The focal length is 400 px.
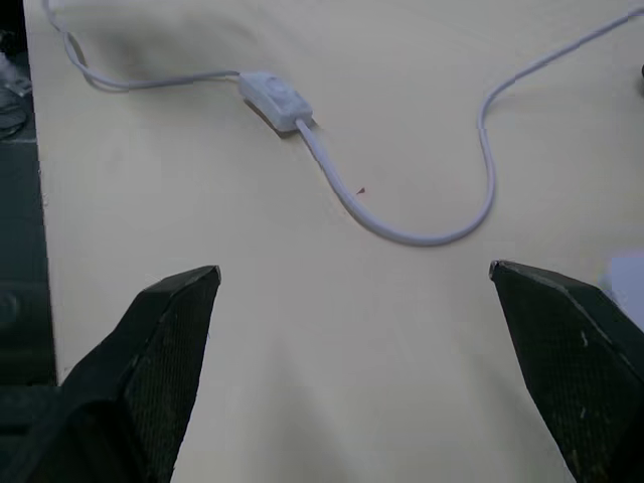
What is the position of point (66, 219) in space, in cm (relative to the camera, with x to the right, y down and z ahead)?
(-13.7, -1.2, 21.6)

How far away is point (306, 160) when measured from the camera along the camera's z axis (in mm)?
239

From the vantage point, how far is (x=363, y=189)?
22.4 cm

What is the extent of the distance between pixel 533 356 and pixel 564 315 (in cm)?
1.4

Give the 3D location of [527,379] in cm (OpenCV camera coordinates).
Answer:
(4.5, 3.0, 8.5)

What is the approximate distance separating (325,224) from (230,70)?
0.16 metres

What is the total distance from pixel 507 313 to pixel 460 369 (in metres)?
0.07

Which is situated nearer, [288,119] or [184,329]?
[184,329]

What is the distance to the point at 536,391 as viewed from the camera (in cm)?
8.1

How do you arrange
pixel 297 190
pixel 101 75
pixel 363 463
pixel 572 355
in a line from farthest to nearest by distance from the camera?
pixel 101 75 → pixel 297 190 → pixel 363 463 → pixel 572 355

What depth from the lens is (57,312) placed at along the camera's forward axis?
181mm

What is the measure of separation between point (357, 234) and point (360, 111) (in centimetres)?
10.4

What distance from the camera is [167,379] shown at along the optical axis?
69 mm

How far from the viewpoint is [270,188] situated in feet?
0.74

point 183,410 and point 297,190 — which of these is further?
point 297,190

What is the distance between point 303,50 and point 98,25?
18.7cm

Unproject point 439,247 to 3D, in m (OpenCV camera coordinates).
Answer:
(0.062, 0.003, 0.200)

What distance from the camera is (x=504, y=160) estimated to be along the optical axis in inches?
9.29

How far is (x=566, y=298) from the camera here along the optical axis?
73 millimetres

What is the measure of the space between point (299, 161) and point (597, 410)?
19.9 cm

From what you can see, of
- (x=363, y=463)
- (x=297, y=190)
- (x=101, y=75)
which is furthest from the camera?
(x=101, y=75)

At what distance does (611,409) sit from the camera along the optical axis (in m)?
0.06

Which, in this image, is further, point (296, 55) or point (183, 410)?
point (296, 55)
